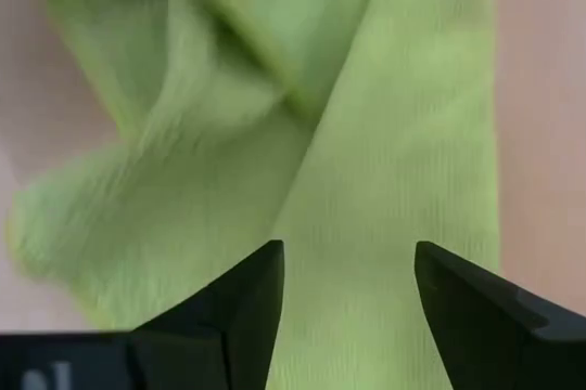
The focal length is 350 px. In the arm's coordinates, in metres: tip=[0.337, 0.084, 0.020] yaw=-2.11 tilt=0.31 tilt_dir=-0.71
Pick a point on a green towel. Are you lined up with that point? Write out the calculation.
Green towel: pixel (298, 107)
Spot straight below the gripper: (346, 238)
Offset right in the picture ≈ -0.019 m
Offset up in the picture ≈ 0.051 m
Picture right, in the arm's axes = (cos(yaw), sin(yaw)) = (cos(-2.11), sin(-2.11)) = (-0.513, -0.858)
Picture up, in the arm's axes = (-sin(yaw), cos(yaw)) = (0.858, -0.513)
Move = offset right * picture right + offset up * picture up = -0.019 * (-0.513, -0.858) + 0.051 * (0.858, -0.513) = (0.054, -0.010) m
Target = tip + move = (0.337, 0.084) + (0.054, -0.010) = (0.391, 0.074) m
Length of the move = sqrt(0.054^2 + (-0.010)^2) = 0.055 m
Lined up (within 0.02 m)? 0.055 >= 0.02, so no
